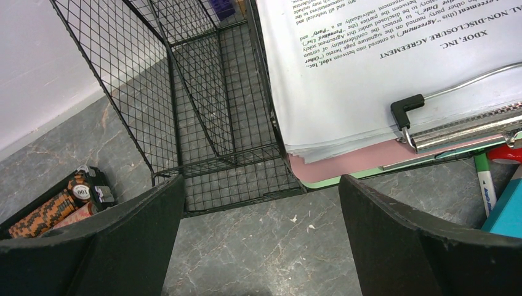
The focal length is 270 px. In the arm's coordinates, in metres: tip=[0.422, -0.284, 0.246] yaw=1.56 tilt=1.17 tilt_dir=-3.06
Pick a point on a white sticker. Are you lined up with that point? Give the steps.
White sticker: at (80, 189)
Going straight down, the gripper lands at: (300, 207)
Offset right in the picture: about -0.336 m
Offset up in the picture: about 0.031 m
Picture right, in the arm's axes = (cos(yaw), sin(yaw)) = (cos(1.56), sin(1.56)) = (0.011, 1.000)
Picture up, in the arm's axes = (-sin(yaw), cos(yaw)) = (-1.000, 0.011)
Move = offset right * picture right + offset up * picture up = -0.336 * (0.011, 1.000) + 0.031 * (-1.000, 0.011) = (-0.035, -0.336) m
Goal = tip + move = (0.422, -0.284) + (-0.035, -0.336) = (0.387, -0.620) m
Length of the move = sqrt((-0.035)^2 + (-0.336)^2) = 0.338 m
Lined up (within 0.02 m)? 0.338 >= 0.02, so no
